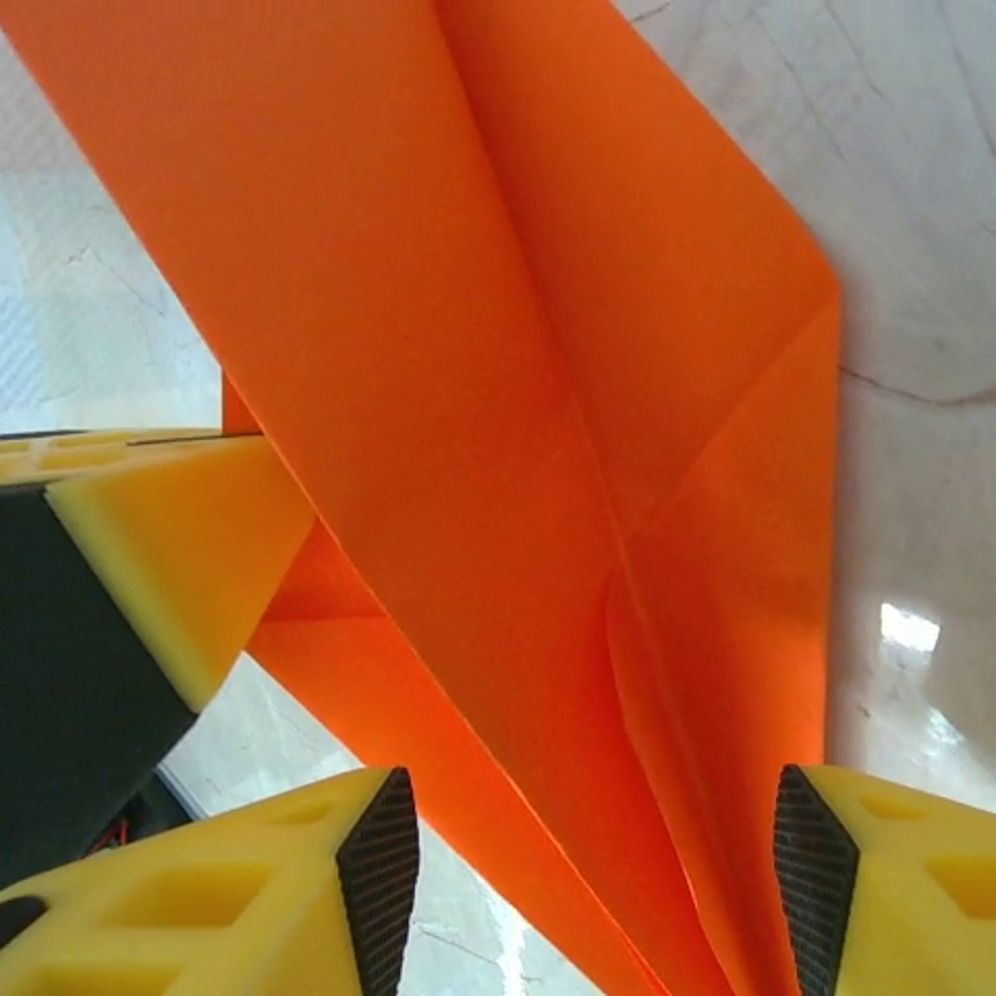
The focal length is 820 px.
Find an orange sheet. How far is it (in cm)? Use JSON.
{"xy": [519, 316], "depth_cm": 11.9}
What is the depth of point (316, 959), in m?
0.064
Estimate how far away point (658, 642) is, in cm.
12.4
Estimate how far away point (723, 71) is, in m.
0.098
